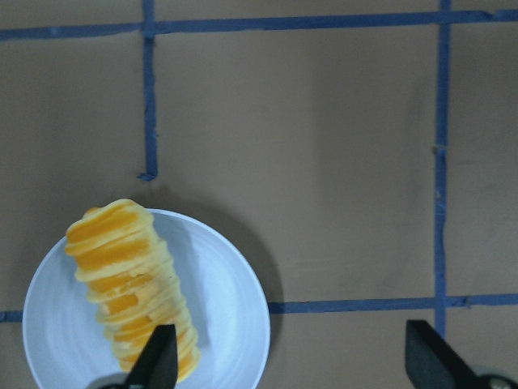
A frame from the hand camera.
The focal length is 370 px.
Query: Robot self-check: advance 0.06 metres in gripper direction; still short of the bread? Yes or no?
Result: Yes
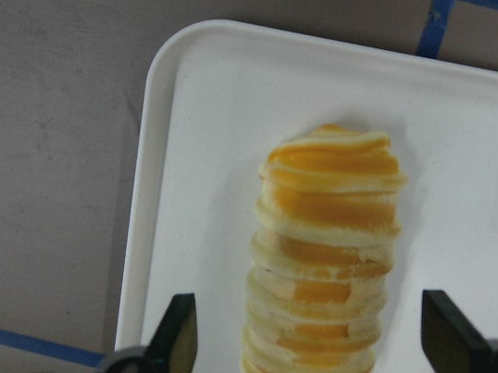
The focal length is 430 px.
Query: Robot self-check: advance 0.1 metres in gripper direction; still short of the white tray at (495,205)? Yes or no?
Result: No
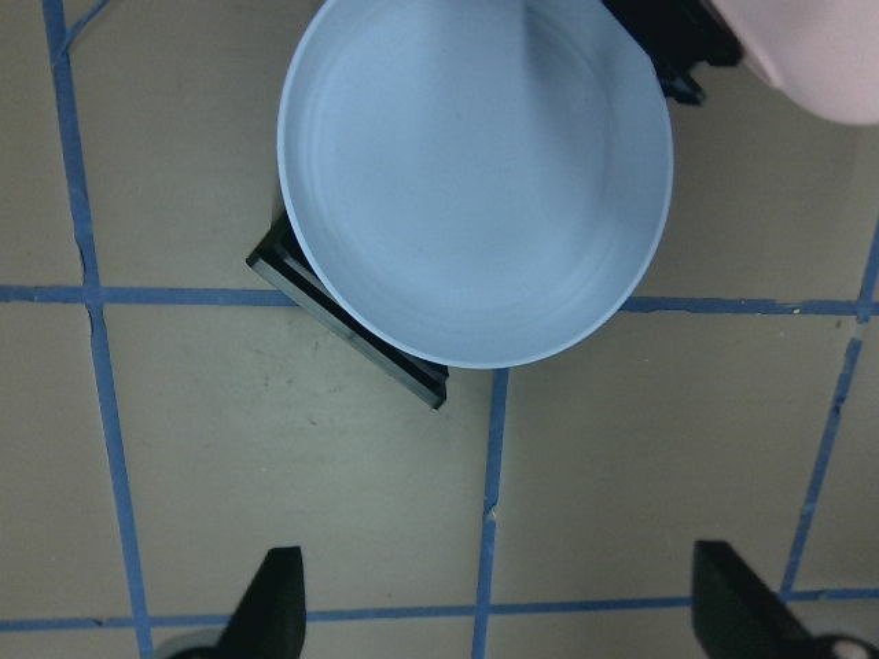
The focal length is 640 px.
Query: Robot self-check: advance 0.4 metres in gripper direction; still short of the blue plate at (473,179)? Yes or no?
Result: No
